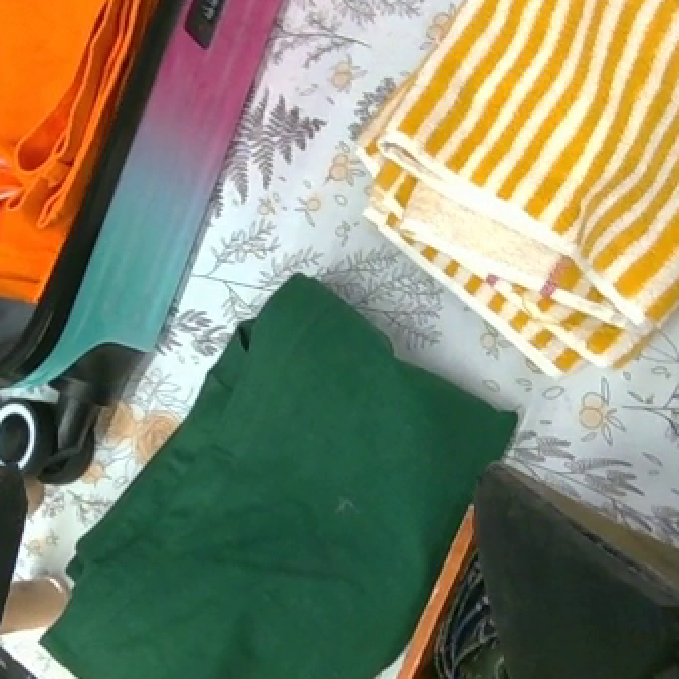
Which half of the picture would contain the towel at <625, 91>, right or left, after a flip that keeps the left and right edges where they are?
Right
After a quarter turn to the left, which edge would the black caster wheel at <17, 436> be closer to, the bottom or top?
Bottom
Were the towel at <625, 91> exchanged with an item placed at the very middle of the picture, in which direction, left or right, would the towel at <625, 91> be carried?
Left
